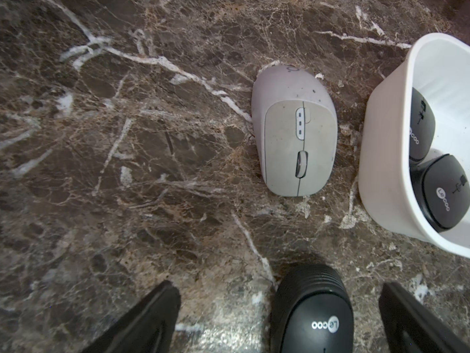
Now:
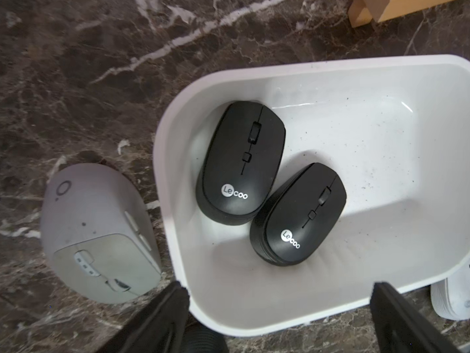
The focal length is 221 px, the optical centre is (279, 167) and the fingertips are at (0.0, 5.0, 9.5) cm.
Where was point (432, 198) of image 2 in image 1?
out of view
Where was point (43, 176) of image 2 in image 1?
[258, 65]
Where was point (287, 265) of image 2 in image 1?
[438, 225]
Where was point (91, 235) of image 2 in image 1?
[316, 101]
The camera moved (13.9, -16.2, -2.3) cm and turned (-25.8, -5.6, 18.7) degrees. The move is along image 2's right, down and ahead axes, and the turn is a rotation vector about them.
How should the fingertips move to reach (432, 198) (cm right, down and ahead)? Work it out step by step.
Same point in image 1: out of view, so can't triangulate
Depth ≈ 22.4 cm
Right of the camera ≈ 15.7 cm
Down from the camera ≈ 2.9 cm
From the fingertips = (right, down, depth) - fingertips = (15.7, 2.9, 22.4) - (0.0, 5.0, 9.5) = (15.7, -2.1, 12.9) cm
Is that point where the fingertips would close? no
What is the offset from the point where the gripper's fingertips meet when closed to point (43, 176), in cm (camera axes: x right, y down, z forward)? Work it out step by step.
Same point in image 1: (258, 65)
Lens distortion: small
Corrected for the turn = (258, 65) rotated by (25.8, 5.6, -18.7) degrees = (211, -80)
Disparity in y = -80 - 176 = -256 px
Pixels from centre = -80 - 167 = -247 px
Depth = (focal length · move down - pixels from centre · move ahead) / disparity = (221 · (-16.2) - (-247) · (-2.3)) / (-256) = (-3580.2 - 568.1) / (-256) = -4148.3 / (-256) = 16.2 cm
Right of the camera = (x - centre x) · depth / focal length = (43 - 279) · 16.2 / 221 = -17.3 cm
Down from the camera = (y - centre y) · depth / focal length = (176 - 167) · 16.2 / 221 = 0.7 cm
From the fingertips = (right, down, depth) - fingertips = (-17.3, 0.7, 16.2) - (0.0, 5.0, 9.5) = (-17.3, -4.3, 6.7) cm
Is that point where the fingertips would close? no
